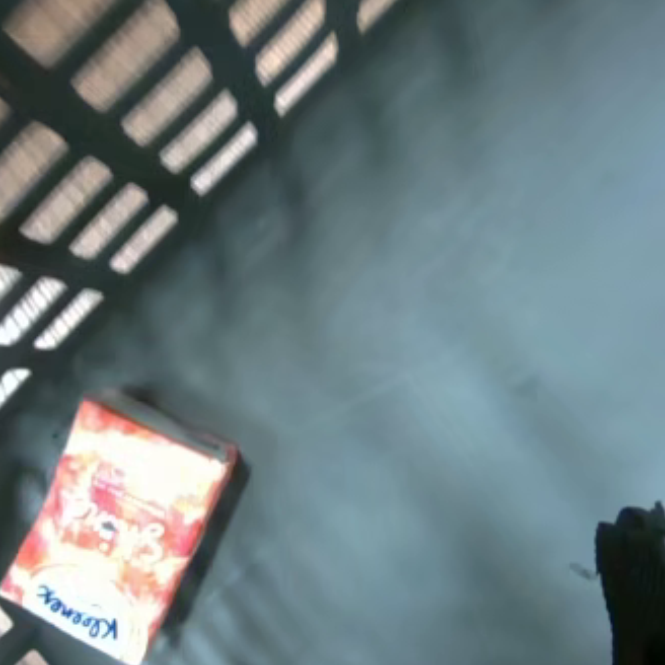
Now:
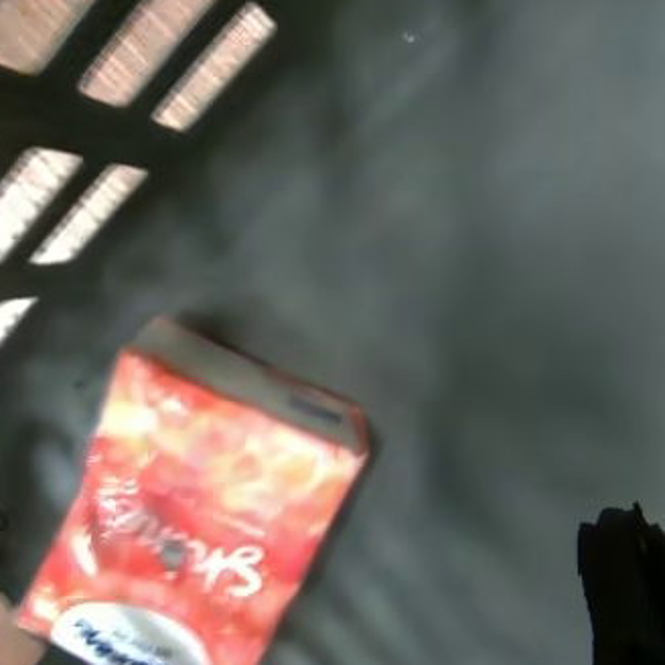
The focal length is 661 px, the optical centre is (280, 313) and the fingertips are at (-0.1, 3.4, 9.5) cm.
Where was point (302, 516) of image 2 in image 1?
[189, 503]
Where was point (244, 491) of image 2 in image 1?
[153, 485]
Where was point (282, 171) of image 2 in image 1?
[188, 298]
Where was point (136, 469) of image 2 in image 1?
[86, 473]
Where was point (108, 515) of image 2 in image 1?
[67, 505]
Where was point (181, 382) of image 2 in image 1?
[117, 417]
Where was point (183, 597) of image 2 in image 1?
[112, 562]
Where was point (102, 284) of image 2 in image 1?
[72, 367]
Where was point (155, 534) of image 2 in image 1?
[96, 516]
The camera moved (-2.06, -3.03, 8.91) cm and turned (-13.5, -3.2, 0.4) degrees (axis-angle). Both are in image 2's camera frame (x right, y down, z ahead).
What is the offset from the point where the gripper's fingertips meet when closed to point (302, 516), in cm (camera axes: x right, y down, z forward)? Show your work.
Match in image 1: (189, 503)
Lens distortion: small
Without the rotation = (189, 503) rotated by (13.5, 3.2, -0.4) degrees = (230, 342)
Parallax in y = 342 − 516 = -174 px
Pixels from centre = 342 − 313 = 29 px
Depth = (focal length × move down − pixels from centre × move ahead) / parallax = (661 × (-3.03) − 29 × 8.91) / (-174) = (-2002.83 − 258.39) / (-174) = -2261.22 / (-174) = 13.0 cm
Right of the camera = (x − centre x) × depth / focal length = (302 − 280) × 13.0 / 661 = 0.4 cm
Down from the camera = (y − centre y) × depth / focal length = (516 − 313) × 13.0 / 661 = 4.0 cm
From the fingertips = (right, down, depth) − fingertips = (0.4, 4.0, 13.0) − (-0.1, 3.4, 9.5) = (0.5, 0.6, 3.5) cm
Is that point where the fingertips would close? no
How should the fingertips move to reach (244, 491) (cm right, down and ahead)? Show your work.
Match in image 1: (153, 485)
Lens distortion: small
Without the rotation = (153, 485) rotated by (13.5, 3.2, -0.4) degrees = (195, 325)
Parallax in y = 325 − 491 = -166 px
Pixels from centre = 325 − 313 = 12 px
Depth = (focal length × move down − pixels from centre × move ahead) / parallax = (661 × (-3.03) − 12 × 8.91) / (-166) = (-2002.83 − 106.92) / (-166) = -2109.75 / (-166) = 12.7 cm
Right of the camera = (x − centre x) × depth / focal length = (244 − 280) × 12.7 / 661 = -0.7 cm
Down from the camera = (y − centre y) × depth / focal length = (491 − 313) × 12.7 / 661 = 3.4 cm
From the fingertips = (right, down, depth) − fingertips = (-0.7, 3.4, 12.7) − (-0.1, 3.4, 9.5) = (-0.6, 0.0, 3.2) cm
Is that point where the fingertips would close? no
